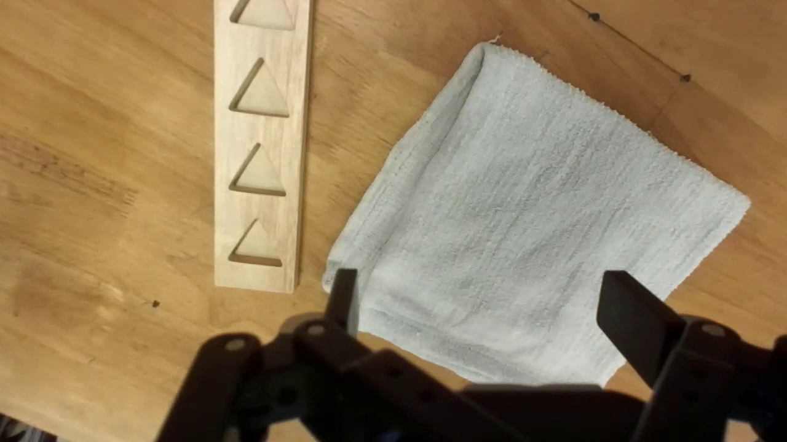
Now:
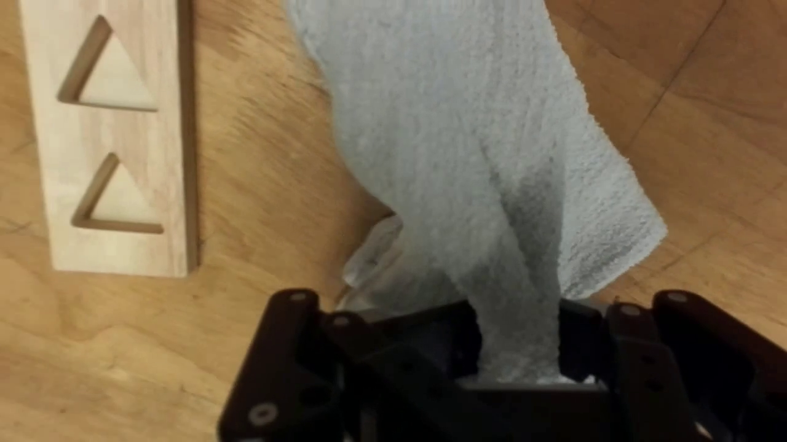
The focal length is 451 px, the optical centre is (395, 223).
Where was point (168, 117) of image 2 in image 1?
[291, 199]
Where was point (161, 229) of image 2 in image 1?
[280, 264]
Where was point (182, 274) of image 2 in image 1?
[290, 291]
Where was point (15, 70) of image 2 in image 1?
[200, 167]
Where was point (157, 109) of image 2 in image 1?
[285, 194]
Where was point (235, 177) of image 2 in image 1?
[325, 231]
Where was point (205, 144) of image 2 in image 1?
[308, 211]
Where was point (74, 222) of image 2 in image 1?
[229, 258]
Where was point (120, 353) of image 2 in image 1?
hidden
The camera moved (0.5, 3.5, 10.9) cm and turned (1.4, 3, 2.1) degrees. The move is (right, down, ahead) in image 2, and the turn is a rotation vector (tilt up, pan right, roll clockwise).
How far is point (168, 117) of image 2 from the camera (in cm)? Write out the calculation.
Same point in image 1: (291, 199)
Lens distortion: small
Without the rotation = (291, 199) rotated by (-1.4, -3, -2.1) degrees = (265, 214)
Shift in x = 265 - 168 = 97 px
Pixels from centre = 265 - 395 = -130 px
Depth = (focal length * move right - pixels from centre * move ahead) / shift = (451 * 0.5 - (-130) * 10.9) / 97 = (225.5 - (-1417)) / 97 = 1642.5 / 97 = 16.9 cm
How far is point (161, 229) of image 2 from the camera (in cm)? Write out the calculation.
Same point in image 1: (280, 264)
Lens distortion: small
Without the rotation = (280, 264) rotated by (-1.4, -3, -2.1) degrees = (256, 281)
Shift in x = 256 - 161 = 95 px
Pixels from centre = 256 - 395 = -139 px
Depth = (focal length * move right - pixels from centre * move ahead) / shift = (451 * 0.5 - (-139) * 10.9) / 95 = (225.5 - (-1515.1)) / 95 = 1740.6 / 95 = 18.3 cm
